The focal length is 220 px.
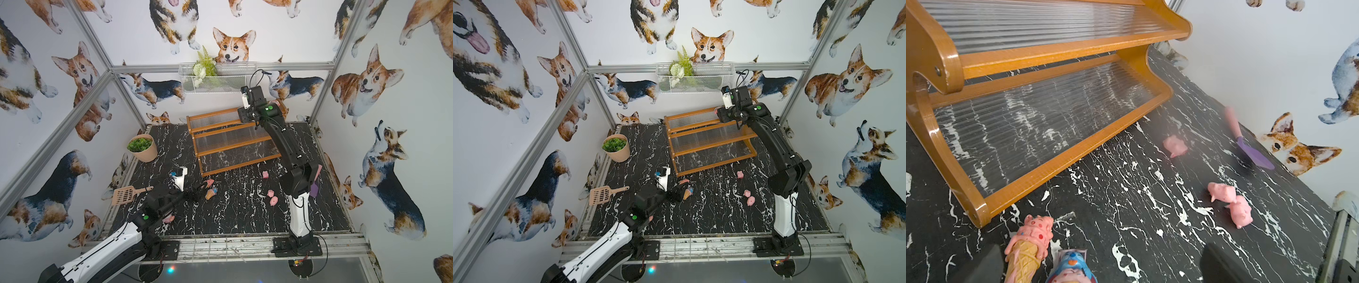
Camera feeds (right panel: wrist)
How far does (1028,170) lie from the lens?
0.906 ft

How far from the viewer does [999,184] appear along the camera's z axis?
0.812ft

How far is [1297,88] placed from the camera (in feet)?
2.133

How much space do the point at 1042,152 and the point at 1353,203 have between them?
2.471ft

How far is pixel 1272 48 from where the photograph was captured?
668mm

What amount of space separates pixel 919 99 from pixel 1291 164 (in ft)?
2.713

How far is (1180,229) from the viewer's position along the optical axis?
0.347m

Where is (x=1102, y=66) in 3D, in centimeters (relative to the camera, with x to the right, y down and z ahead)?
(-8.1, -18.1, 54.7)

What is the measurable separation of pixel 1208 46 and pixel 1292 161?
1.354ft

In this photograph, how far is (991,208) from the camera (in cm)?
21.3

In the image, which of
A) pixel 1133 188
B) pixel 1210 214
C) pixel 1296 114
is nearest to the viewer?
pixel 1133 188

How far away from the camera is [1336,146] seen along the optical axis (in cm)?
62.3

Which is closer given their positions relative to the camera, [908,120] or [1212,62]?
[908,120]

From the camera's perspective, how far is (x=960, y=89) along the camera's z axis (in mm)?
136

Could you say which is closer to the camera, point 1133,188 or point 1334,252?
point 1133,188

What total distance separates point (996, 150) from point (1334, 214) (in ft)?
2.463

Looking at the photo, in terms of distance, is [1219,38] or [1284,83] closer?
[1284,83]

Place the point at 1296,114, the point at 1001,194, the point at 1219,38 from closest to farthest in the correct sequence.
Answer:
the point at 1001,194, the point at 1296,114, the point at 1219,38

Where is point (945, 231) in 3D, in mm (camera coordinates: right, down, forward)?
(-188, 85, 198)

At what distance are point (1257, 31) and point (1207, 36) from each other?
144 mm

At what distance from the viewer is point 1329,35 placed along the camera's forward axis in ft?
1.944

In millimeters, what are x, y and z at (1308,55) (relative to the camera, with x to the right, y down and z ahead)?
(446, -209, 624)

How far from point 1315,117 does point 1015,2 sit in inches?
28.85
